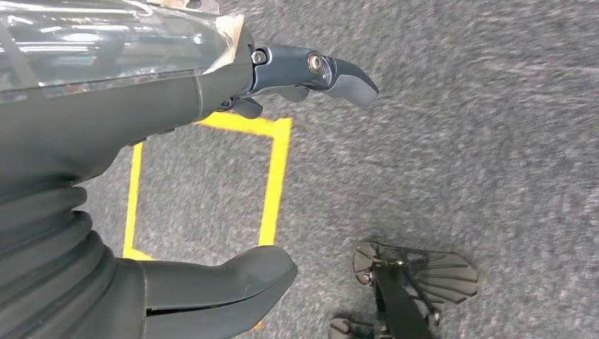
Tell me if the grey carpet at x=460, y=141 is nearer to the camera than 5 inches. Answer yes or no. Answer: no
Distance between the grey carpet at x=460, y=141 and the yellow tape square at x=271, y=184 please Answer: About 7.4 inches.
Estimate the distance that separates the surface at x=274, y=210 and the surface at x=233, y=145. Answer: Best guess: 3.6 inches.
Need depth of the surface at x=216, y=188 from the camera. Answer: Approximately 14.4 inches.
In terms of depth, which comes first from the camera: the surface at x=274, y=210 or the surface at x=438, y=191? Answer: Pretty sure it's the surface at x=438, y=191.
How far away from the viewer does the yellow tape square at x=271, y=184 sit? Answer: It's 13.1 inches away.
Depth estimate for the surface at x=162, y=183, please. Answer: 15.9 inches, roughly.
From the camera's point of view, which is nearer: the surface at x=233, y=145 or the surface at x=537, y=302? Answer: It's the surface at x=537, y=302.
